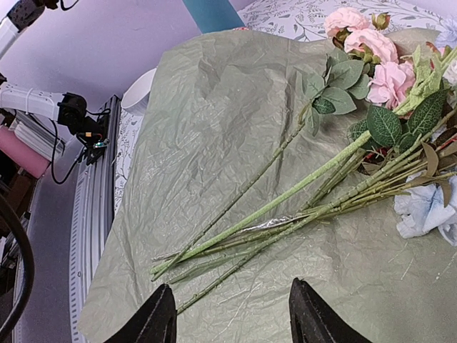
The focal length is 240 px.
The forward offset of the sheet located at column 229, row 103 from the gripper's fingertips along the approach axis is 27.8 cm.
My fingers reach the stem located at column 348, row 151 once I move 10.8 cm to the right, 1.5 cm up and 13.0 cm forward.
Depth aside, aligning with the sheet located at column 229, row 103 needs a move of 0.0 cm to the left and 3.1 cm up.
